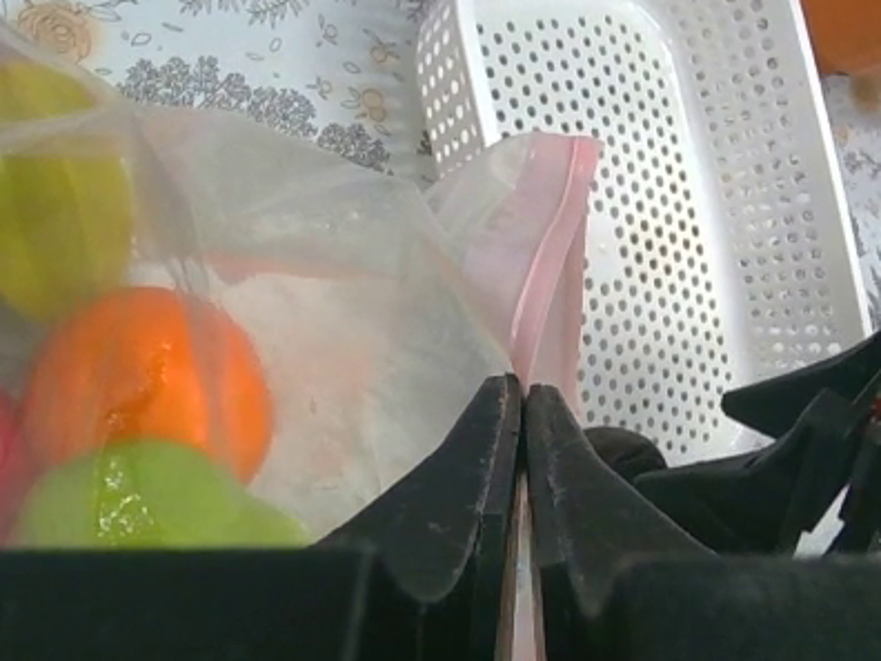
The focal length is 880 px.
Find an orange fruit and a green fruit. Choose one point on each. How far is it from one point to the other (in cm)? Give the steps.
Orange fruit: at (150, 363), depth ~ 27.6 cm
Green fruit: at (143, 492), depth ~ 24.1 cm
Difference across the image ~ 3.6 cm
Depth difference = 27.6 - 24.1 = 3.5 cm
Total distance = sqrt(difference across the image**2 + depth difference**2) = sqrt(3.6**2 + 3.5**2) = 5.0 cm
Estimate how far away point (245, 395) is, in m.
0.294
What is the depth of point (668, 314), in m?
0.535
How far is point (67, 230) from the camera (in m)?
0.286
